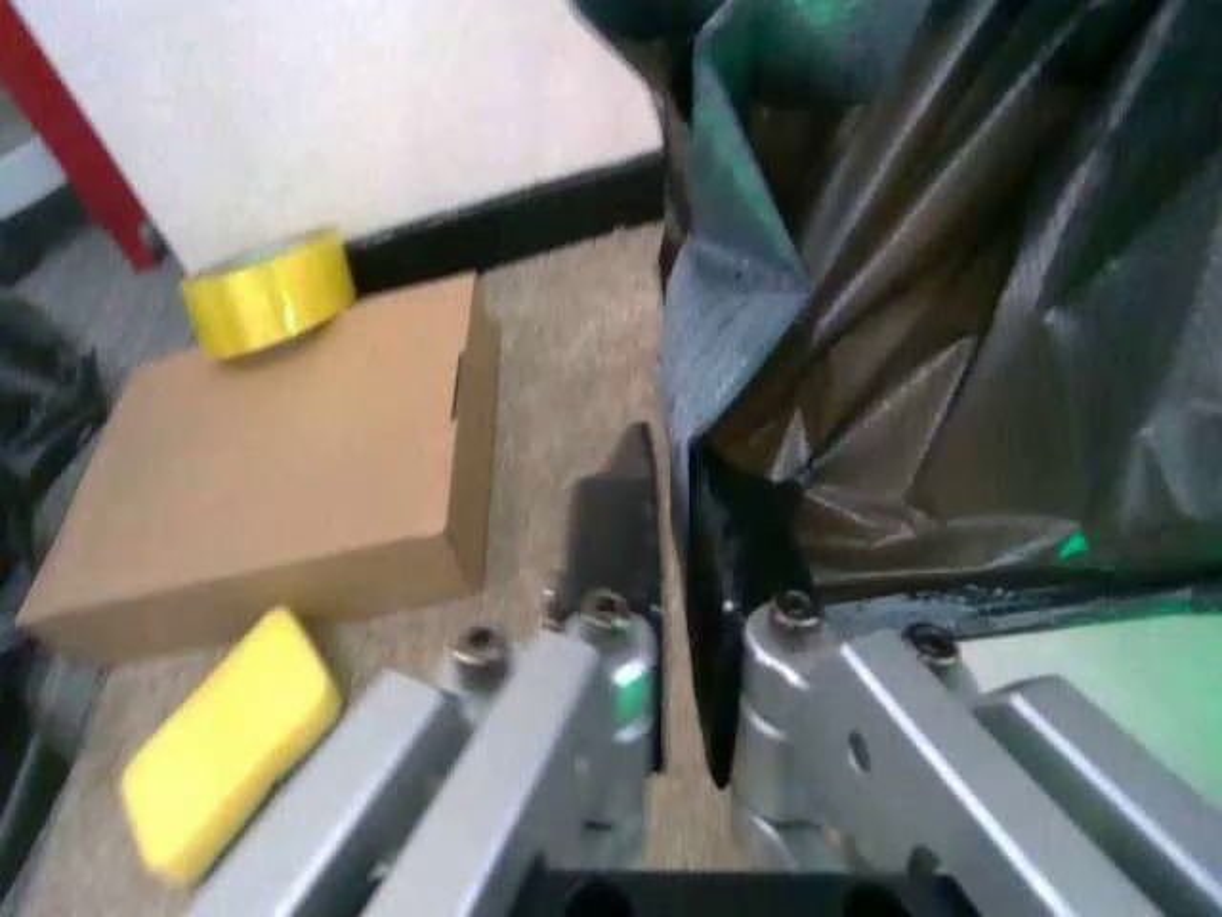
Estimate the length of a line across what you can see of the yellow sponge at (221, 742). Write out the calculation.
Physical size ≈ 6.8 cm
Endpoints: (181, 707), (272, 785)
Size in pixels = √((272 - 181)² + (785 - 707)²) = 120 px
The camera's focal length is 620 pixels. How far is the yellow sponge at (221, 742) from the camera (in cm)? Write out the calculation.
Depth = focal length · physical size / size in pixels = 620 · 6.8 / 120 = 35.1 cm
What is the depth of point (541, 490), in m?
0.44
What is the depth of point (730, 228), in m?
0.12
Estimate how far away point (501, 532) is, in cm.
42.9
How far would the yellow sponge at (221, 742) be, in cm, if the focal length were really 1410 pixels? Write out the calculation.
Depth = focal length · physical size / size in pixels = 1410 · 6.8 / 120 = 79.9 cm
